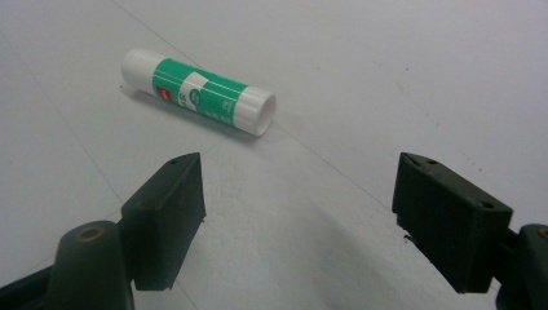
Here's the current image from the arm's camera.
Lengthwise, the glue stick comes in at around 0.097 meters.
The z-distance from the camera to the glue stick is 0.150 meters.
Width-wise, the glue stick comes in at 0.024 meters.
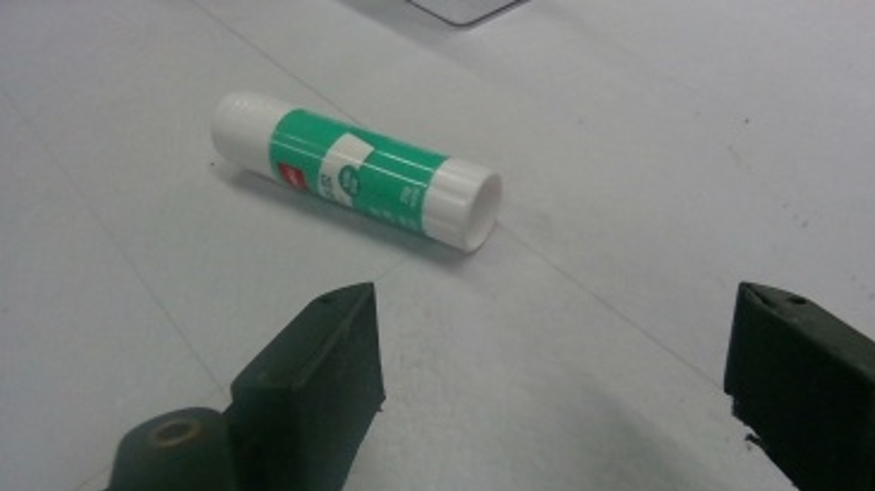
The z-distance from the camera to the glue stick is 0.148 meters.
